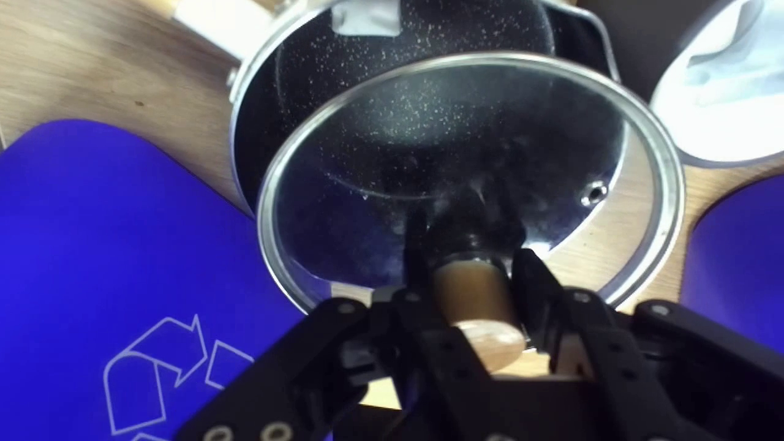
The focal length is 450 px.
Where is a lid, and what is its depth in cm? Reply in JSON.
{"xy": [523, 150], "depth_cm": 16.1}
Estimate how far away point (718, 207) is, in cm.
32.1
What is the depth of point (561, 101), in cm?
14.7
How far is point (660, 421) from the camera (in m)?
0.074
